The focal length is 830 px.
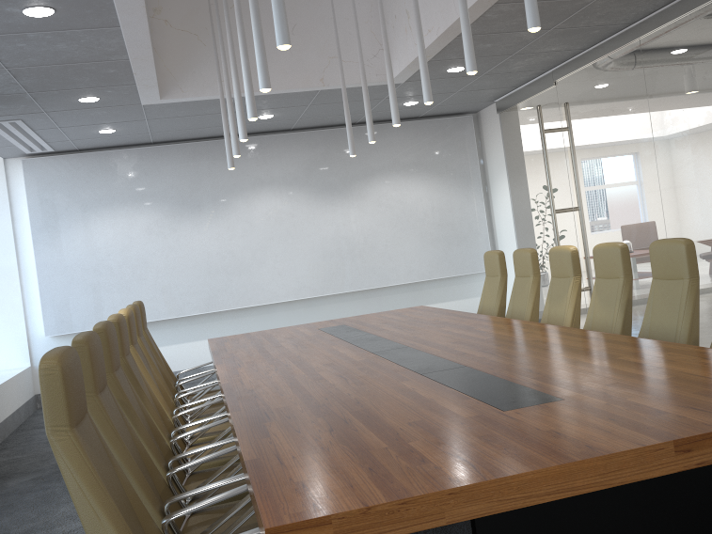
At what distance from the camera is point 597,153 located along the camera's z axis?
31.1 ft

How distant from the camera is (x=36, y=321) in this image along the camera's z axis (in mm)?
11913

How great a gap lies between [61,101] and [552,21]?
4.98 m

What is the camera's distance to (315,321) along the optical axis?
1267 cm

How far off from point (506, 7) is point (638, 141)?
2.44 meters

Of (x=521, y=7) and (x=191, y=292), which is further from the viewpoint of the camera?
(x=191, y=292)

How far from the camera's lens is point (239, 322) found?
1245 centimetres

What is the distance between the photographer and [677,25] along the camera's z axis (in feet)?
25.0

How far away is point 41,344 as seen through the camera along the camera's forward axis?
39.1ft

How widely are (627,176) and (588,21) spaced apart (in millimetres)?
1842

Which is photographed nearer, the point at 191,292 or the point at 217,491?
the point at 217,491

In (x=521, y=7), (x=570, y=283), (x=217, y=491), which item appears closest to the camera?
(x=217, y=491)

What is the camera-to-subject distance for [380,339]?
6.38 metres

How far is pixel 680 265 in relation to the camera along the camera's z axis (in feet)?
16.7

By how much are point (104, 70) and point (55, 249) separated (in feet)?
15.8

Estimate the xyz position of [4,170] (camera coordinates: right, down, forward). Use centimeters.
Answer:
(-485, -134, 1179)

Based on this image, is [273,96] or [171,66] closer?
[171,66]

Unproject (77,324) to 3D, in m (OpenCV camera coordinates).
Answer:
(-3.84, 0.79, 11.82)

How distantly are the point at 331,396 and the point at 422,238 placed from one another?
8729 millimetres

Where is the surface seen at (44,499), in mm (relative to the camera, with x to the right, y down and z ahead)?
(-2412, 1805, 6702)

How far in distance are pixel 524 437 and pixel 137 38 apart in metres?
5.04

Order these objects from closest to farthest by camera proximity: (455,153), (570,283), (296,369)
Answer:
(296,369) < (570,283) < (455,153)

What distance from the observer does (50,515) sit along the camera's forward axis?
6.21 m
